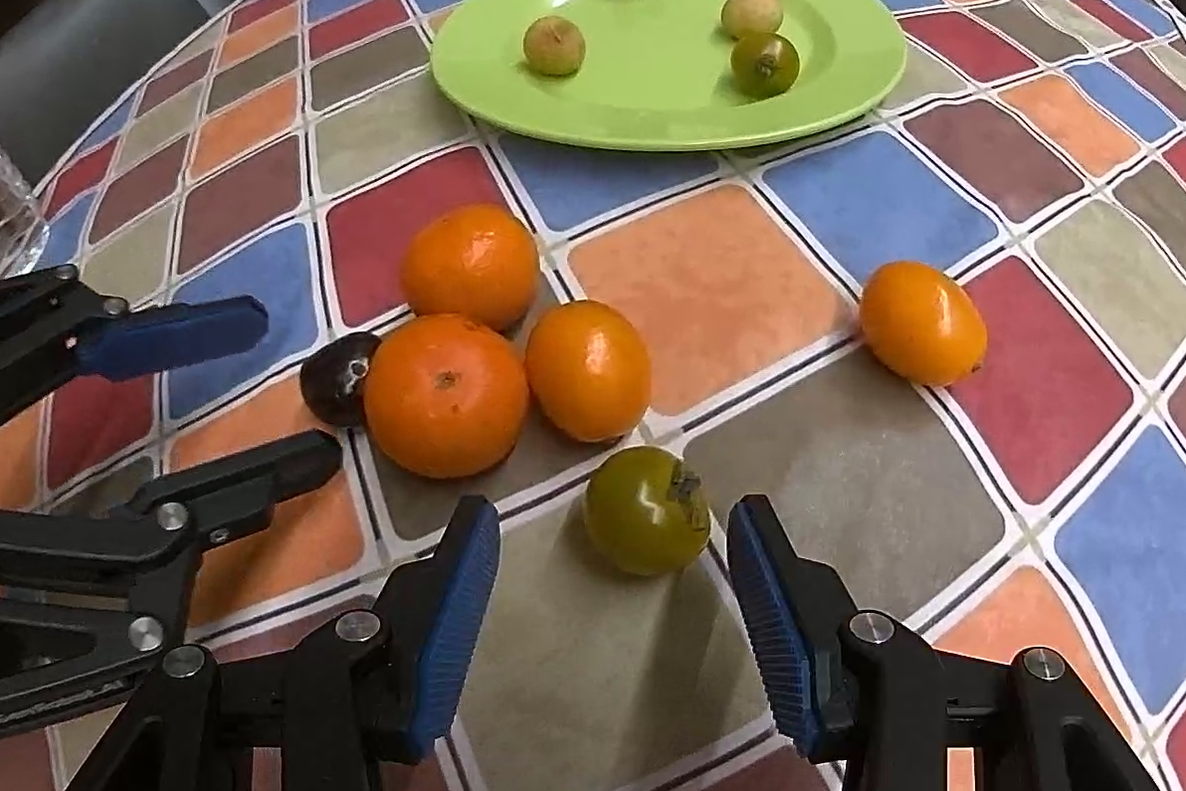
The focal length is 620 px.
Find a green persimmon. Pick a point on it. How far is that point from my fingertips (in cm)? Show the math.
Where the fingertips would meet: pixel (618, 513), depth ≈ 12.9 cm
Green persimmon: pixel (646, 521), depth ≈ 12.3 cm
Ahead = object depth - fingertip depth = 12.3 - 12.9 = -0.6 cm
Right of the fingertips ≈ 0.6 cm
Down from the fingertips ≈ 0.0 cm
Distance = sqrt(ahead^2 + right^2 + down^2) = sqrt((-0.6)^2 + 0.6^2 + 0.0^2) = 0.8 cm
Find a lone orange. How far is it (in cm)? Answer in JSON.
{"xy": [923, 324], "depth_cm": 14.1}
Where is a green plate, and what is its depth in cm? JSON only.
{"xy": [843, 78], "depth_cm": 22.0}
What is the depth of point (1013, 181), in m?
0.202
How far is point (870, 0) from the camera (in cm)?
25.5
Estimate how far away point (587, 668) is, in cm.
12.5
